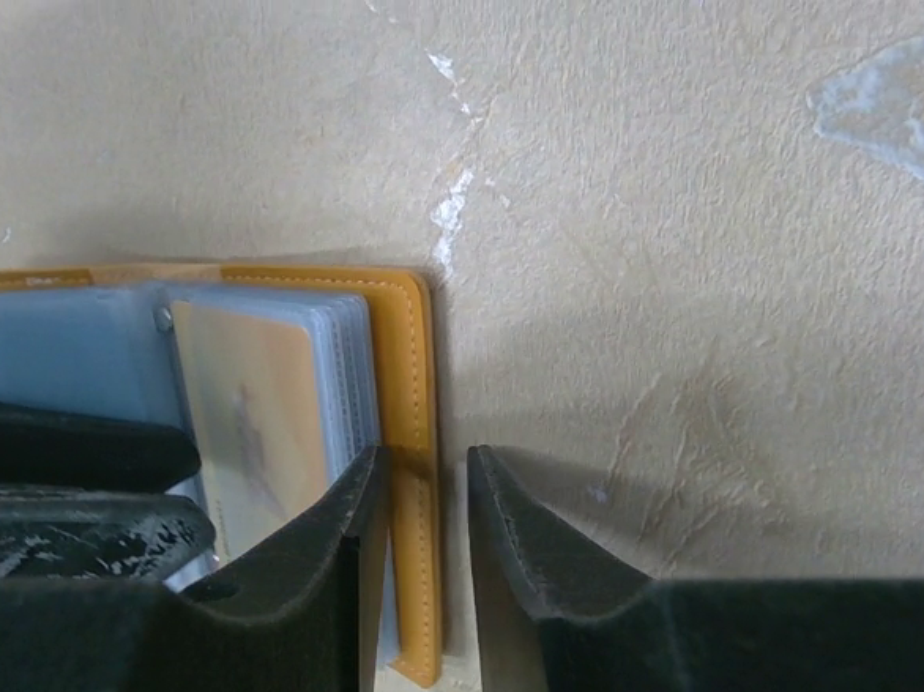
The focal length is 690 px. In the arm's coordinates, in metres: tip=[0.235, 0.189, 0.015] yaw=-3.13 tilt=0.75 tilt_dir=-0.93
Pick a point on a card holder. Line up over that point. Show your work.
Card holder: pixel (415, 473)
Where the gripper would land: (430, 456)
Offset right in the image ≈ -0.003 m
Offset up in the image ≈ -0.005 m
Image right, in the arm's axes = (cos(yaw), sin(yaw)) = (cos(-3.13), sin(-3.13)) = (-1.000, -0.012)
Image up, in the arm's axes = (-sin(yaw), cos(yaw)) = (0.012, -1.000)
Move = offset right * image right + offset up * image up = -0.003 * (-1.000, -0.012) + (-0.005) * (0.012, -1.000) = (0.003, 0.005) m
New position = tip + move = (0.235, 0.189) + (0.003, 0.005) = (0.238, 0.194) m
Distance to move = sqrt(0.003^2 + 0.005^2) = 0.006 m
Lined up before moving (within 0.02 m)? 0.006 < 0.02, so yes
